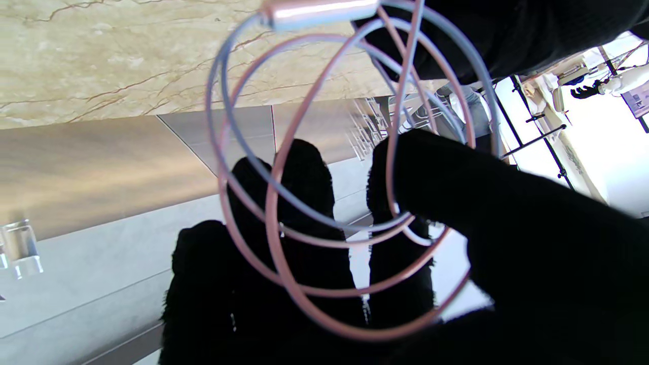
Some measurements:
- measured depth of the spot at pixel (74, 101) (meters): 0.302
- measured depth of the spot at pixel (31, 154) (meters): 0.327
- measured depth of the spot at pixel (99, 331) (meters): 0.318
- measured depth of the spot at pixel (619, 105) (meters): 2.335
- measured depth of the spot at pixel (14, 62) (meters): 0.231
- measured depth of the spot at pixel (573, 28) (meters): 0.115
